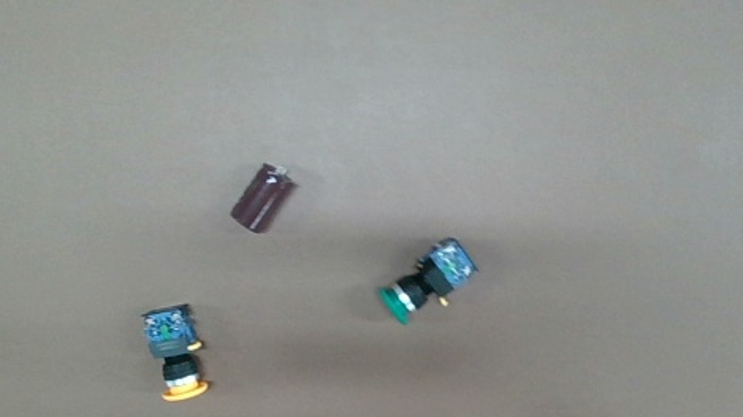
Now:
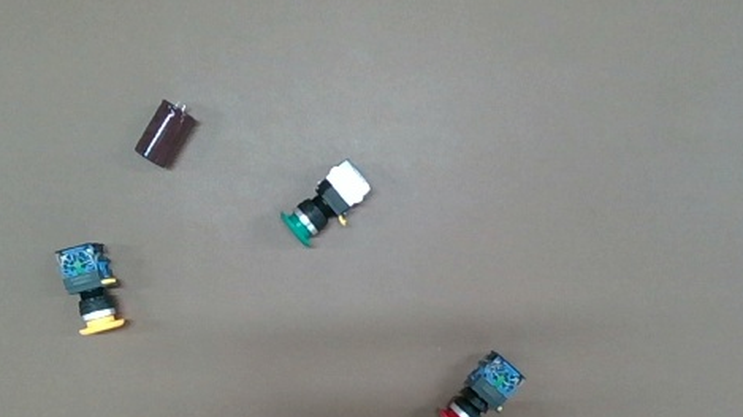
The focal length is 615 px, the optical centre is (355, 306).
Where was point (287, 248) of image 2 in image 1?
[382, 322]
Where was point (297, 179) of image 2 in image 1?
[396, 252]
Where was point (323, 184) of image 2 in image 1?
[427, 263]
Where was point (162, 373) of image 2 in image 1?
out of view
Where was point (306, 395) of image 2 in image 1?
out of view
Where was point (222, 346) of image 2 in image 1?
[305, 413]
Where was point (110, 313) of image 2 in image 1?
[194, 379]
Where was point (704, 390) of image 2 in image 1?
out of view
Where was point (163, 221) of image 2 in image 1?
[253, 285]
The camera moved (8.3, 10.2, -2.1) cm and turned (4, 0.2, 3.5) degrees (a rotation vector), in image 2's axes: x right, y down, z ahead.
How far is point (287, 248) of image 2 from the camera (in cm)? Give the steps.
In image 1: (382, 322)
Lens distortion: small
With the camera's turn undone = (382, 322) rotated by (-4, -0.2, -3.5) degrees = (382, 363)
Shift in y = 363 - 248 = 115 px
Pixels from centre = 363 - 306 = 57 px
Depth = (focal length × move down - pixels from centre × move ahead) / shift = (615 × 10.2 - 57 × (-2.1)) / 115 = (6273 - (-119.7)) / 115 = 6392.7 / 115 = 55.6 cm
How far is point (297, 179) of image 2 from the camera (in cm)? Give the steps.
In image 1: (396, 252)
Lens distortion: small
With the camera's turn undone = (396, 252) rotated by (-4, -0.2, -3.5) degrees = (392, 293)
Shift in y = 293 - 179 = 114 px
Pixels from centre = 293 - 306 = -13 px
Depth = (focal length × move down - pixels from centre × move ahead) / shift = (615 × 10.2 - (-13) × (-2.1)) / 114 = (6273 - 27.3) / 114 = 6245.7 / 114 = 54.8 cm
